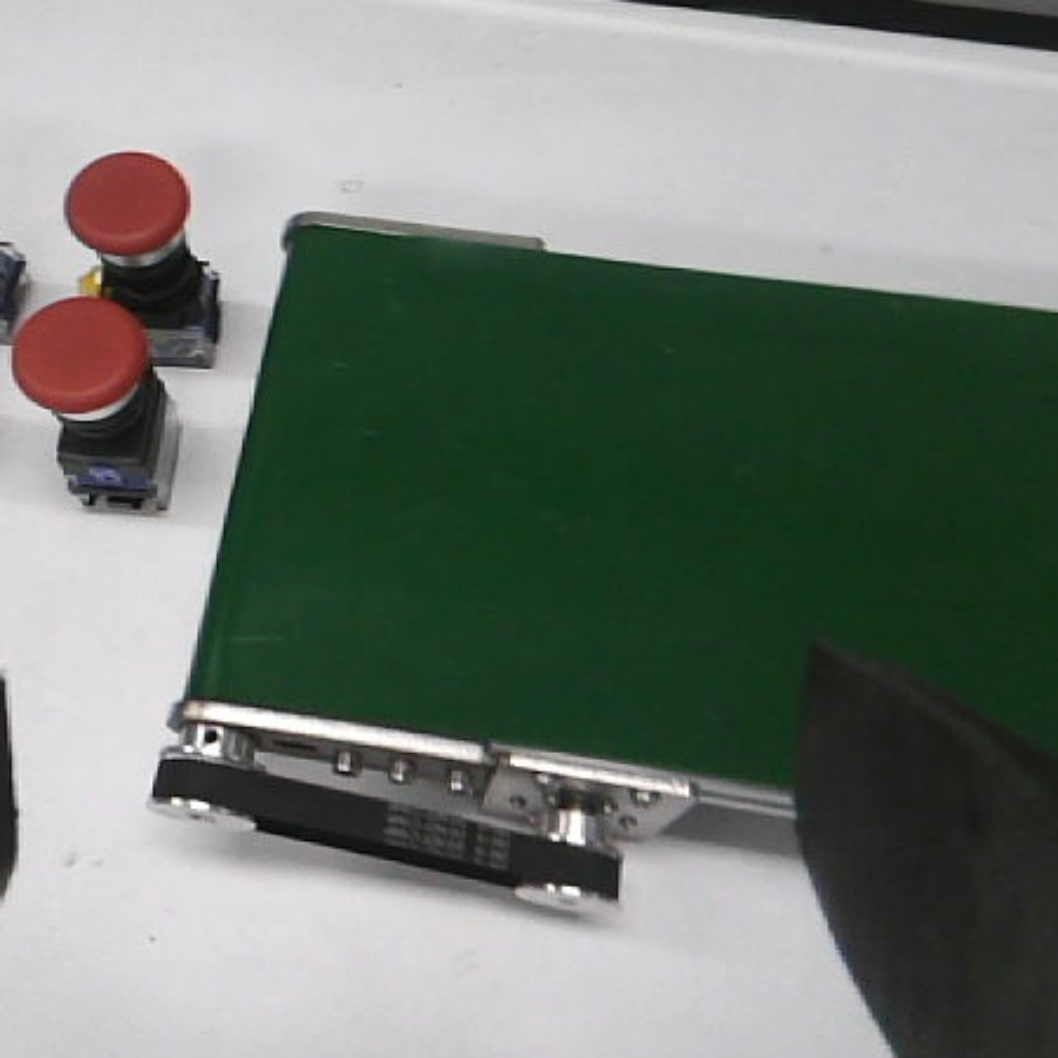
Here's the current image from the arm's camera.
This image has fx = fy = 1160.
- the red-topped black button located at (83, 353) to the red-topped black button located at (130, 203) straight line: 55 millimetres
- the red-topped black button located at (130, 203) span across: 37 millimetres
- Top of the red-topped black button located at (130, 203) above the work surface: 74 millimetres
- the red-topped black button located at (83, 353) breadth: 37 millimetres
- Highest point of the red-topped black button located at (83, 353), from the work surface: 74 millimetres
